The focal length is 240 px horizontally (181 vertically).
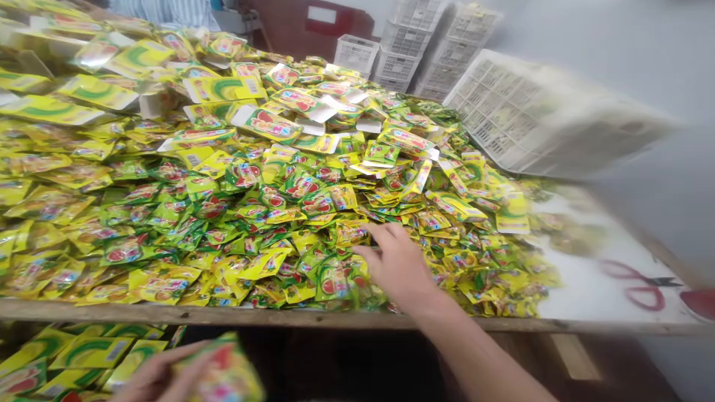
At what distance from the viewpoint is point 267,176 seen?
0.43 m

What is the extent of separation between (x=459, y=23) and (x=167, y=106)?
266.8 cm

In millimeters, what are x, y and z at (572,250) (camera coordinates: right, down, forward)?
(519, 153, 598)

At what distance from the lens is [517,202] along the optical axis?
518 millimetres

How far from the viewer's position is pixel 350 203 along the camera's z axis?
0.44 meters

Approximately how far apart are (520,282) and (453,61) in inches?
109.38

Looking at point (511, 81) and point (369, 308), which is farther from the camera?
point (511, 81)

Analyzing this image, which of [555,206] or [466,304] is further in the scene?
[555,206]

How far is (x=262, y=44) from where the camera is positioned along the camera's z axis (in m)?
2.61

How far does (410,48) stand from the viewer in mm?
2102

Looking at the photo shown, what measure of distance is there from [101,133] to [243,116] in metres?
0.24

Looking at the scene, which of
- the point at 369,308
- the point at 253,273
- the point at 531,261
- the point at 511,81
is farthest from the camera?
the point at 511,81

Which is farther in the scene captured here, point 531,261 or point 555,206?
point 555,206

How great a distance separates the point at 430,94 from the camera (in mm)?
2588

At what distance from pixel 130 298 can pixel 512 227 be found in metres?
0.64

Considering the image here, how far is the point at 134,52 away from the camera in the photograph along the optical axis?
421 mm

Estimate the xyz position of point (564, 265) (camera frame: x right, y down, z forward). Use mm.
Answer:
(459, 184, 557)

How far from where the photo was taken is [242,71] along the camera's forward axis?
486 millimetres

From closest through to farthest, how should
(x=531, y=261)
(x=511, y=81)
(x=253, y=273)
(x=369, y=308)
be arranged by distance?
1. (x=253, y=273)
2. (x=369, y=308)
3. (x=531, y=261)
4. (x=511, y=81)

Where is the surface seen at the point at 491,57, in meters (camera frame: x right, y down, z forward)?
(0.494, -0.710, 0.748)

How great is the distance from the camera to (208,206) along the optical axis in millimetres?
364

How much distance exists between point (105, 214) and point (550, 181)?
3.685 feet

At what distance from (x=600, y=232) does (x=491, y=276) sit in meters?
0.52
